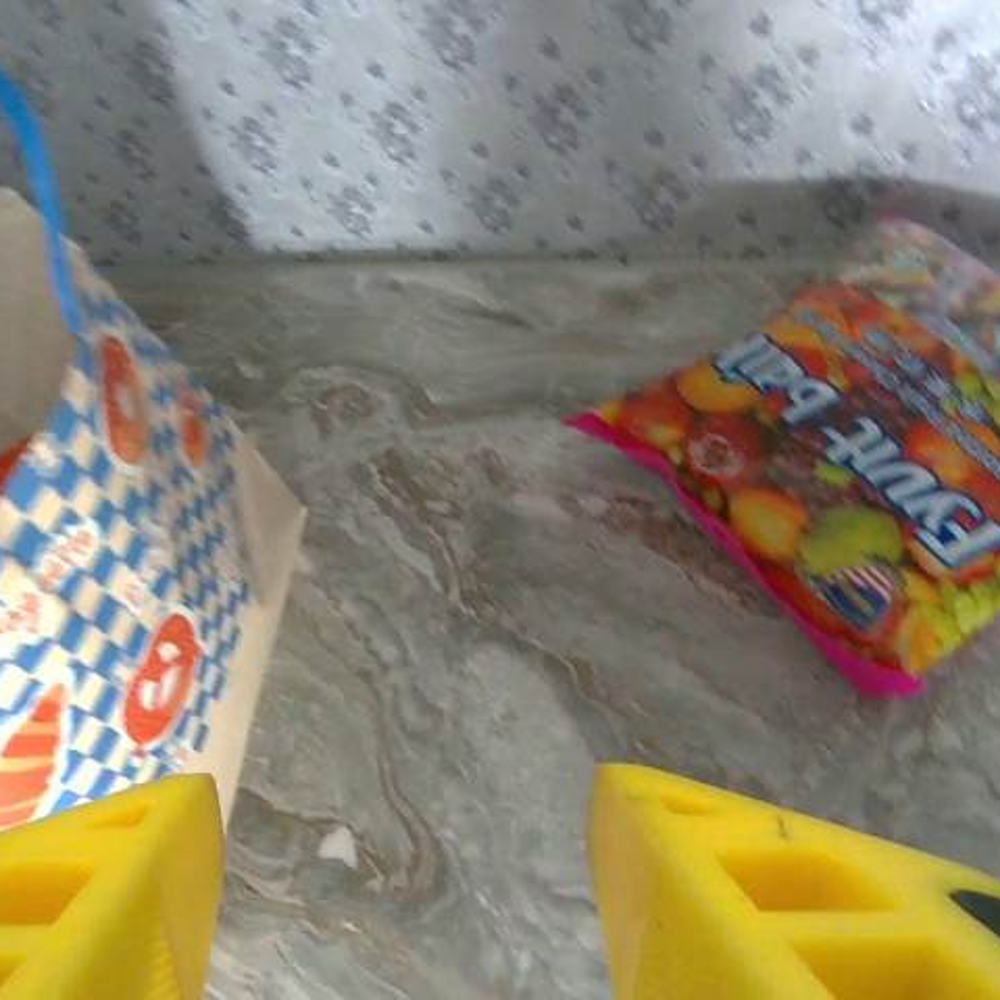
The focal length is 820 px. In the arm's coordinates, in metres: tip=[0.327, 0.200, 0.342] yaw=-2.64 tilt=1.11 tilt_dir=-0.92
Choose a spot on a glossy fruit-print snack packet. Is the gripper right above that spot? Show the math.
Glossy fruit-print snack packet: pixel (853, 490)
Spot straight below the gripper: below the image
Offset right in the image ≈ 0.144 m
Offset up in the image ≈ 0.202 m
Image right, in the arm's axes = (cos(yaw), sin(yaw)) = (cos(-2.64), sin(-2.64)) = (-0.877, -0.481)
Image up, in the arm's axes = (-sin(yaw), cos(yaw)) = (0.481, -0.877)
Move = offset right * image right + offset up * image up = 0.144 * (-0.877, -0.481) + 0.202 * (0.481, -0.877) = (-0.029, -0.246) m
Goal = tip + move = (0.327, 0.200) + (-0.029, -0.246) = (0.298, -0.046) m
Distance to move = sqrt((-0.029)^2 + (-0.246)^2) = 0.248 m
Lined up (within 0.02 m)? 0.248 >= 0.02, so no
